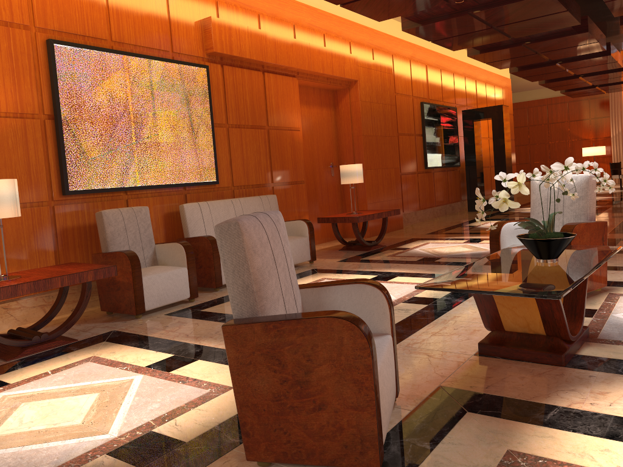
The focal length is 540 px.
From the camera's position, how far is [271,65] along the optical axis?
24.8 feet

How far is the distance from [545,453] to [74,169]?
4621mm

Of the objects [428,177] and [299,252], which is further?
[428,177]

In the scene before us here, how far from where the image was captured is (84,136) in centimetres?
525

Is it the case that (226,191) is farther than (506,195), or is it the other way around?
(226,191)

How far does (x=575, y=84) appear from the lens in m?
16.0

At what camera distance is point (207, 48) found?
260 inches

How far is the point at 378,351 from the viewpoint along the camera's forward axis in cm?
224

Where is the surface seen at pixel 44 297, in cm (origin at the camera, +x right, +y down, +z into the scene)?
(-247, 79, 498)

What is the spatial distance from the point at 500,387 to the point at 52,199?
423 cm

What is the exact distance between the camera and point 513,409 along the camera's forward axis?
7.91 ft

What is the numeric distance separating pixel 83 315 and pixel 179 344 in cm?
166

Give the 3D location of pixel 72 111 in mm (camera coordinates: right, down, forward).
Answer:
(-2285, -958, 5145)

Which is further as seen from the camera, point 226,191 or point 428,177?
point 428,177

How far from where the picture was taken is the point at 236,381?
2.04 meters

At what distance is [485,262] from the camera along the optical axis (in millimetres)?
3383

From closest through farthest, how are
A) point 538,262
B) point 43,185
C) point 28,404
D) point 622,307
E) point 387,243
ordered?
point 28,404, point 538,262, point 622,307, point 43,185, point 387,243

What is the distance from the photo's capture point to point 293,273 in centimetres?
249

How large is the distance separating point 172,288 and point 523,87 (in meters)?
20.6

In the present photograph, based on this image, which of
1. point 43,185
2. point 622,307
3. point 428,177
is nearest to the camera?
point 622,307

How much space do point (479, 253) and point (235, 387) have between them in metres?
5.36

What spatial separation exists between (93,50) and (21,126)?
1.09 meters

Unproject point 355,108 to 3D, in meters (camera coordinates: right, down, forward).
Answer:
(0.76, -1.80, 9.38)
